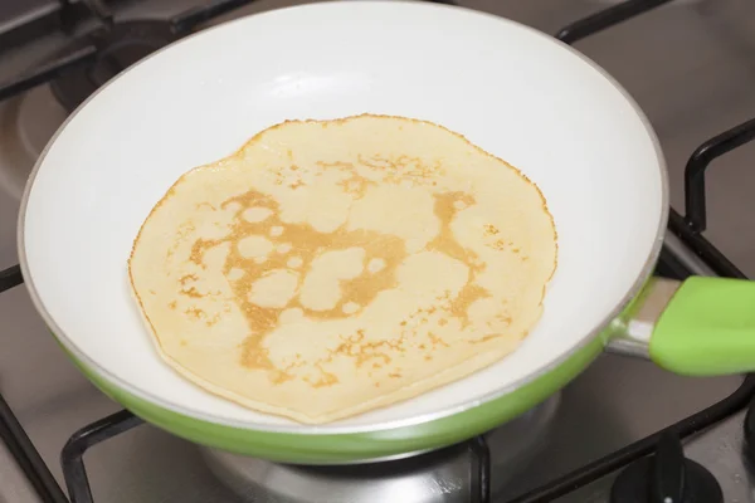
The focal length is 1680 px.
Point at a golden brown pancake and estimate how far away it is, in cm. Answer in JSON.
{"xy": [344, 265], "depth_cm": 73.2}
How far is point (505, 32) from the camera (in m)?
0.807
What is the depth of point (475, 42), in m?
0.813
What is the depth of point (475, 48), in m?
0.814
